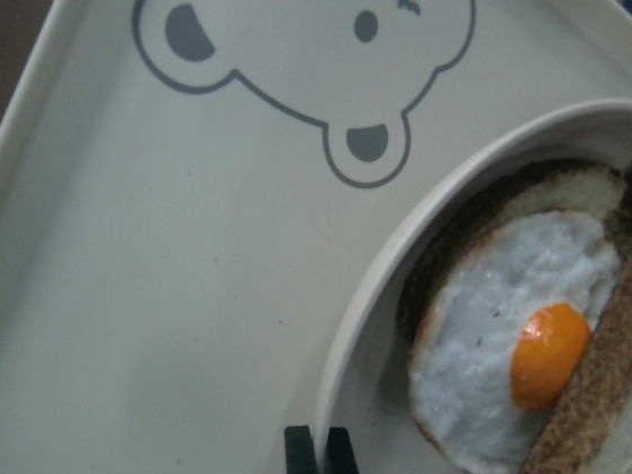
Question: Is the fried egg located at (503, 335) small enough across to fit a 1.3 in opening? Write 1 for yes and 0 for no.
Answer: 0

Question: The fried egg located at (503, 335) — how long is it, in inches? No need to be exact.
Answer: 3

